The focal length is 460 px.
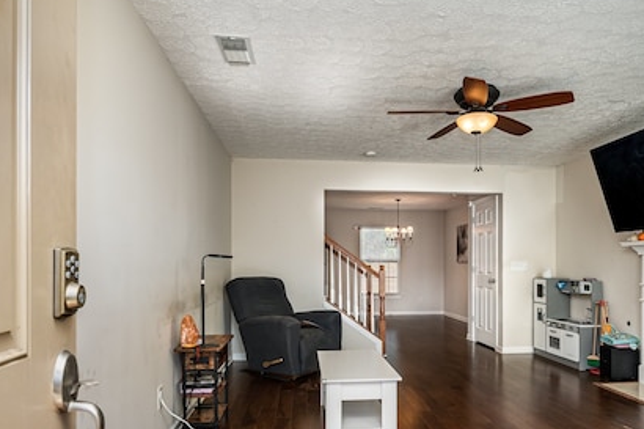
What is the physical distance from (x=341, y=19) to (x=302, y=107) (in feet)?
4.73

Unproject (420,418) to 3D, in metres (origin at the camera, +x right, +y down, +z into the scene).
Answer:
(0.76, 1.57, 3.33)

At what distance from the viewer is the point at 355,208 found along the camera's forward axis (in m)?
9.97

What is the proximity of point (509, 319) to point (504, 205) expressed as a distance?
5.05 feet

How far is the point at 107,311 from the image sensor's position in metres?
2.06

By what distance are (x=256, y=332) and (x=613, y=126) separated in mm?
4031

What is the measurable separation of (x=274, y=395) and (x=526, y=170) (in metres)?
4.34

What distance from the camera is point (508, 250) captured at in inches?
234

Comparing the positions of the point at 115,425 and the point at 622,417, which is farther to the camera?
the point at 622,417

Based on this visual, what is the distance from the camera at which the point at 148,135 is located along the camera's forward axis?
8.88ft

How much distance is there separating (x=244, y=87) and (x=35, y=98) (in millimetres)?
2913

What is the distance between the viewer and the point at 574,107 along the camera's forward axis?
3.80 metres

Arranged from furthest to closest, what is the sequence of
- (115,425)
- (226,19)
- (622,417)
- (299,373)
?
(299,373) > (622,417) > (226,19) > (115,425)

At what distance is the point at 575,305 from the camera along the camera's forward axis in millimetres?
5401

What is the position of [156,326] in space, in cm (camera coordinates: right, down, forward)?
(-97, 67, 273)

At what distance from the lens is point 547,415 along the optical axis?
3347 mm

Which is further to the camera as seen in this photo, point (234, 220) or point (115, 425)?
point (234, 220)

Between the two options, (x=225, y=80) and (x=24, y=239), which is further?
(x=225, y=80)

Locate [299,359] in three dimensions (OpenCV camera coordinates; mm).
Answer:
(-215, 1435, 4421)

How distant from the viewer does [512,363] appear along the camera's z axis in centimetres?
519

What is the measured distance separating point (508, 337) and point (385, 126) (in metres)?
3.42

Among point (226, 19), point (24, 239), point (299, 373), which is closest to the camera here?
point (24, 239)

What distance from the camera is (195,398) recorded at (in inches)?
127
